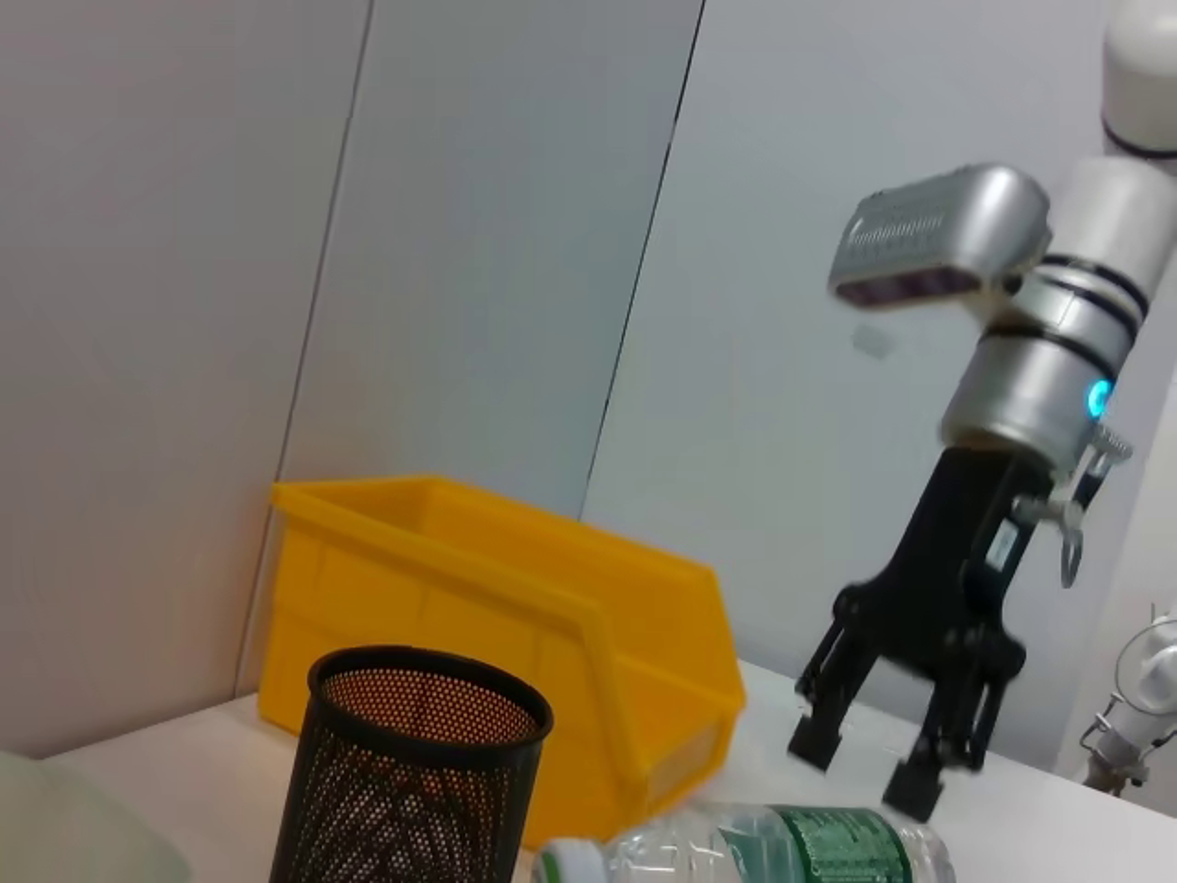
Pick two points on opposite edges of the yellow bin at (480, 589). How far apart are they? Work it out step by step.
Physical size ≈ 23.6 cm
Edge pixels: (276, 586), (727, 745)
Size in the image = √((727 − 276)² + (745 − 586)²) = 478 px
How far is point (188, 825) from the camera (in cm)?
45.4
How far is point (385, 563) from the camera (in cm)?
51.2
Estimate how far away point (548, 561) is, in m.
0.62
